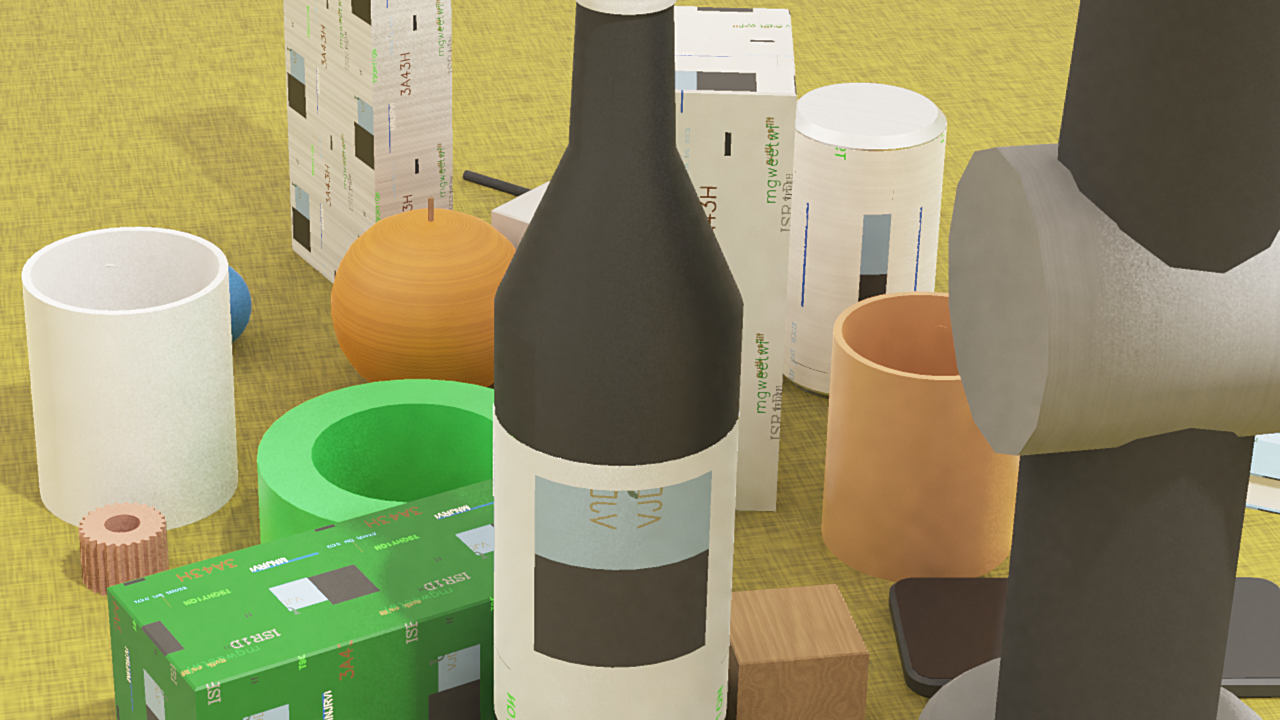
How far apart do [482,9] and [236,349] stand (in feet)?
1.438

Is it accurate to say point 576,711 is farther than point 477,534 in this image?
No

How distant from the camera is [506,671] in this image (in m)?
0.907

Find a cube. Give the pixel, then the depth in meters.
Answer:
(795, 656), 0.953 meters

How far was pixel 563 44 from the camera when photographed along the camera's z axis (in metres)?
1.578

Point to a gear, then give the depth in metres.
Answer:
[122, 545], 1.051 metres

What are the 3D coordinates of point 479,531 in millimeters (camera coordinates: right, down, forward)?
(-55, 59, 980)

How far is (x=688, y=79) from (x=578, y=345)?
9.59 inches

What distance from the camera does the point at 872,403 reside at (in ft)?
3.460

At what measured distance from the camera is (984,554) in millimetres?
1084

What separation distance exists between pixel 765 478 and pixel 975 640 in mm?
126

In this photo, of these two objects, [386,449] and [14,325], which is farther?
[14,325]

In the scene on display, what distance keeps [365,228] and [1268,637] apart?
441 mm

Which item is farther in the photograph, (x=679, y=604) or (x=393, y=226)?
(x=393, y=226)

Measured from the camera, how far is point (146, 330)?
1063 mm

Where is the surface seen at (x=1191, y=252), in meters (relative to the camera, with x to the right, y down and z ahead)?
(0.156, -0.030, 0.806)

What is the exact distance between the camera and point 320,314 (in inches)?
50.12

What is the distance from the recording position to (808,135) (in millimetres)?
1163

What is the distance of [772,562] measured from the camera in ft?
3.584
